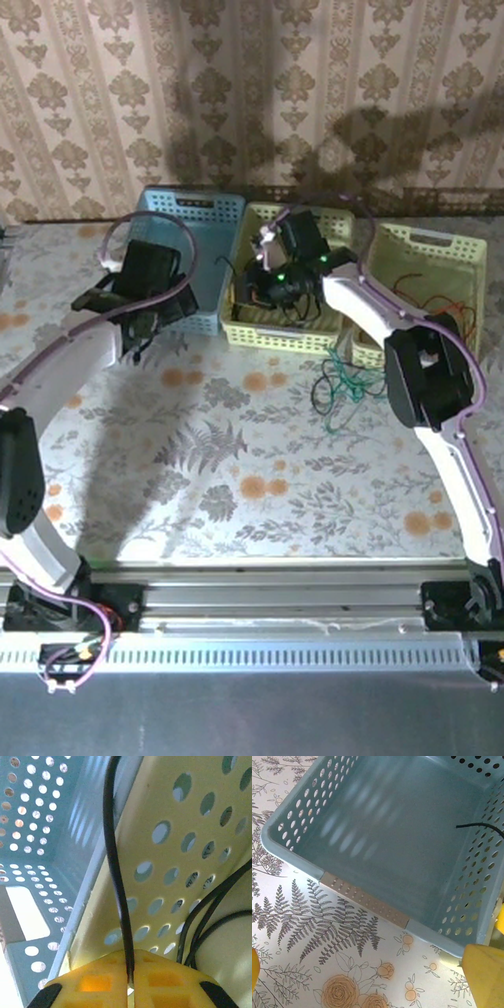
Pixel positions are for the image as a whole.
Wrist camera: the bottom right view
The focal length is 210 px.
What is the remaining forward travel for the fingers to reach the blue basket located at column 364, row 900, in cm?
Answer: Around 7.4 cm to go.
